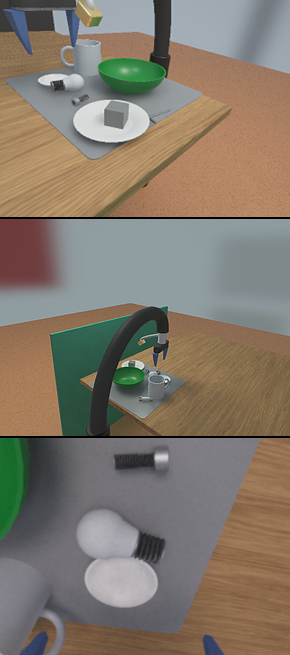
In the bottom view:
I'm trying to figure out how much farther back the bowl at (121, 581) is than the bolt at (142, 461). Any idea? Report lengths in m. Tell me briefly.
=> Looks like 0.079 m.
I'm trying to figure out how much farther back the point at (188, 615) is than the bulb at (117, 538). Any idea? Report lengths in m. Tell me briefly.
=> Looks like 0.110 m.
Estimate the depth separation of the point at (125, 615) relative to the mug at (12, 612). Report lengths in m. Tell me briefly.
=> Approximately 0.085 m.
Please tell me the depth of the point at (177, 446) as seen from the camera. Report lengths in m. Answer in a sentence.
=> That's 0.161 m.
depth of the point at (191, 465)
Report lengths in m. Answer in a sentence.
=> The depth is 0.168 m.
